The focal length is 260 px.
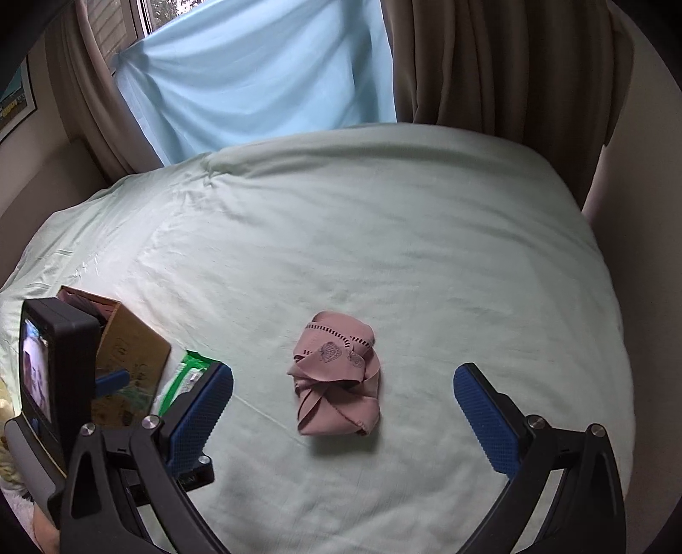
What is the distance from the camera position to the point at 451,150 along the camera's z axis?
1.228 ft

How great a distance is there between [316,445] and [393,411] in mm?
68

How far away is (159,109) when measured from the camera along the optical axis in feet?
2.446

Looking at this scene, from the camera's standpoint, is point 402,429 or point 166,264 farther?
point 166,264

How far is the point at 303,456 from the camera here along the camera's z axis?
0.177 metres

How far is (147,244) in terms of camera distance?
43.0 centimetres

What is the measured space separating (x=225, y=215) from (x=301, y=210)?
5.86 inches

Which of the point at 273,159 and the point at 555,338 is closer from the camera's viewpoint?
the point at 555,338

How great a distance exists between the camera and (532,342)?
19.3 cm

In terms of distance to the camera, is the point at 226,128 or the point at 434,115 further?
the point at 226,128

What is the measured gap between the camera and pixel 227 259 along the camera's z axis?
340mm

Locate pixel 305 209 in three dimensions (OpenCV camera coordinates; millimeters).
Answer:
(-48, -112, 372)

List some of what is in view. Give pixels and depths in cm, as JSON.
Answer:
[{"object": "light blue cloth", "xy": [255, 72], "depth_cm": 60.5}, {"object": "pale green bedsheet", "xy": [383, 222], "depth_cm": 32.4}]

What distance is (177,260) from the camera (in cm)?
36.8

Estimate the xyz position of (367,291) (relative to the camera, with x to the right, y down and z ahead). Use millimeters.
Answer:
(29, 5, 266)

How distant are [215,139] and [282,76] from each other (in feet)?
1.251

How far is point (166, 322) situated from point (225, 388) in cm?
26.0

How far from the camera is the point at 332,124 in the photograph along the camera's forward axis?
0.720 m
